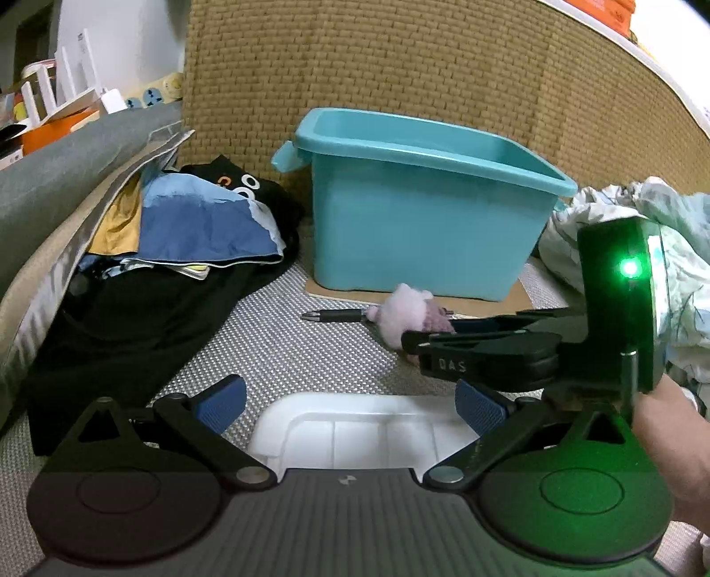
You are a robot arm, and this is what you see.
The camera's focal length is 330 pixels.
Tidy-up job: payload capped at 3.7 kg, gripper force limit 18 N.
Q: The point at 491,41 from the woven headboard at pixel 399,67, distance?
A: Approximately 14.8 cm
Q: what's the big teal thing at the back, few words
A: a plastic tub
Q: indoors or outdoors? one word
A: Indoors
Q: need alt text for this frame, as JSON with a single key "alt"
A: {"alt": "Gripper view of a teal plastic tub, a pen, a fluffy pink and white toy and a white plastic lid, with clothes to the left and a hand holding a second black gripper on the right"}
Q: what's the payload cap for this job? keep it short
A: 3.7 kg
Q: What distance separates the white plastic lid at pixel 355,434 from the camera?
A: Approximately 20.2 cm
